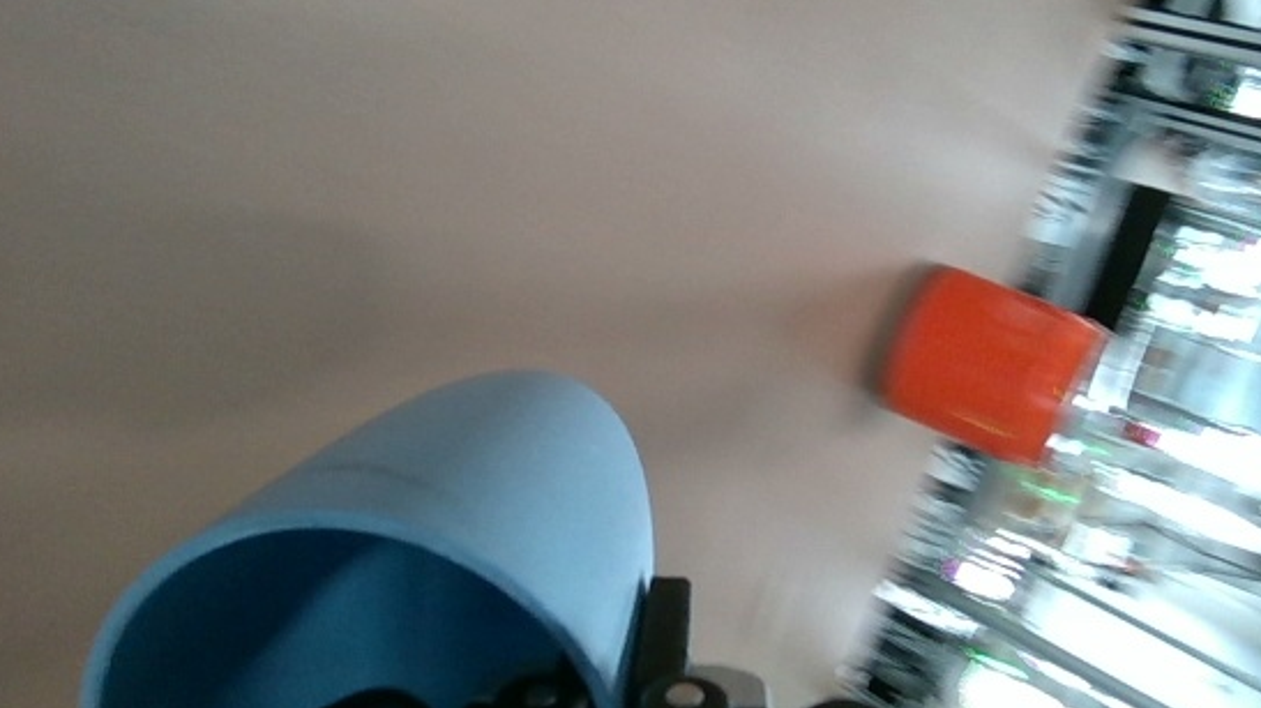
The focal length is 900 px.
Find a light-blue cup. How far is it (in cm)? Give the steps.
Pixel: (462, 545)
Endpoints: (147, 572), (636, 619)
Apparent span = √((636 − 147)² + (619 − 572)²) = 491 px
True span ≈ 6.7 cm
Distance = focal length × true span / apparent span = 900 × 6.7 / 491 = 12.3 cm
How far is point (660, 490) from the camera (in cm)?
65.4
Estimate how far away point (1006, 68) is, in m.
0.913
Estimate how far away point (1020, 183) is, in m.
1.107
